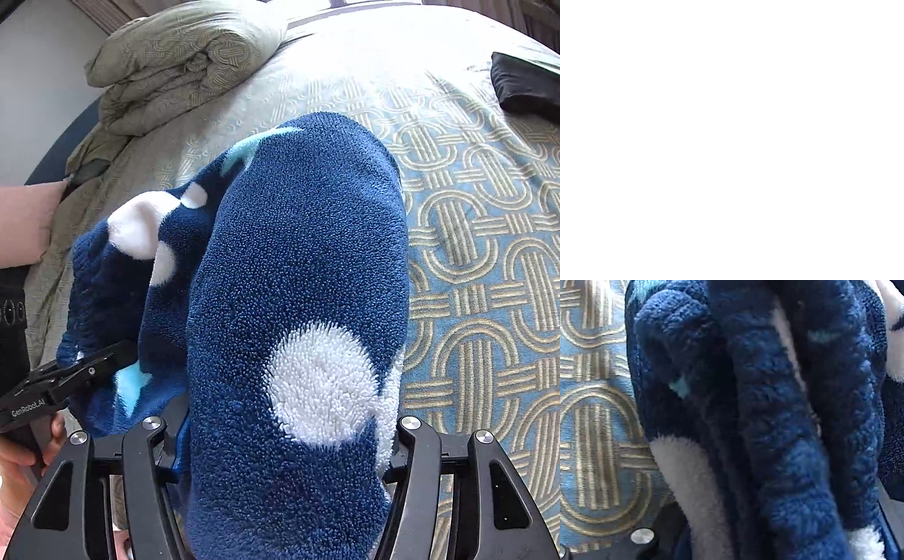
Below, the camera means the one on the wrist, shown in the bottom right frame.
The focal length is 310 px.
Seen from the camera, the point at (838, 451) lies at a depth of 2.8 in.
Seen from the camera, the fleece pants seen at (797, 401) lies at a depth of 2.7 in.
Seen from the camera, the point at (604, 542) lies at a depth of 6.1 in.
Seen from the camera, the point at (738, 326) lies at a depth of 2.6 in.
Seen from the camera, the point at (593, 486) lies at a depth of 6.5 in.
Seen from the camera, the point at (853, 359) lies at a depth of 2.7 in.
